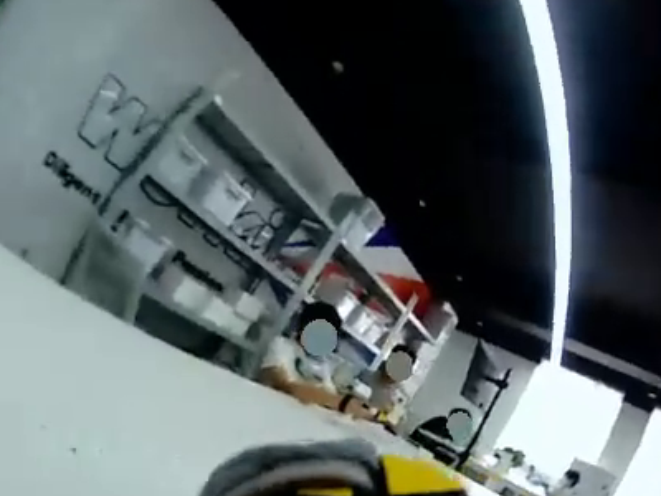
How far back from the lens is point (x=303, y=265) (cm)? About 330.0 cm.
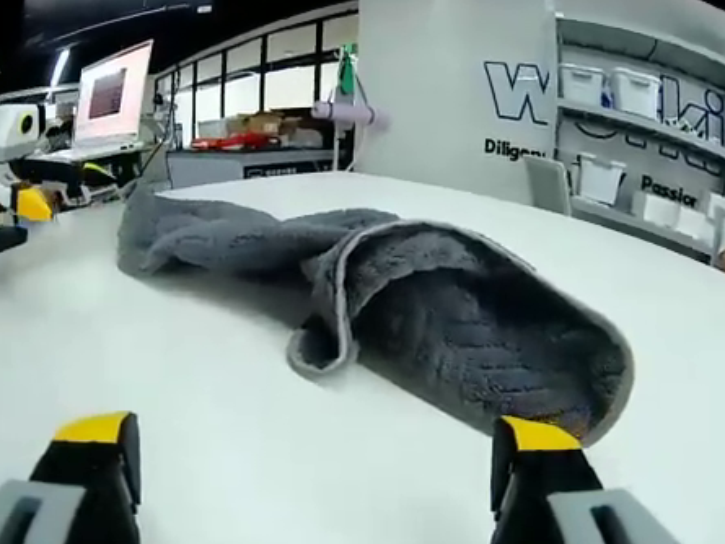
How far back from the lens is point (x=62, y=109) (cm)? About 395.6 cm.
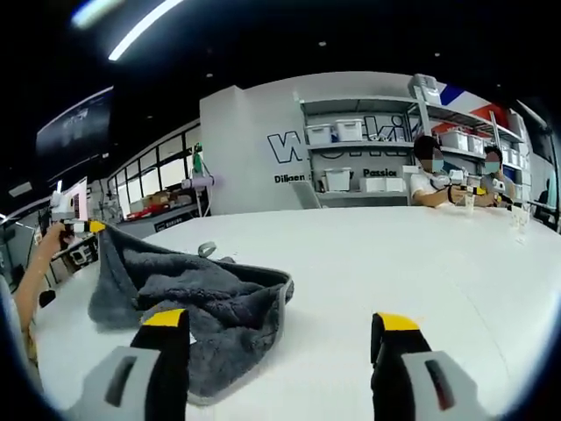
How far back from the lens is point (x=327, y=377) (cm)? About 13.2 cm.
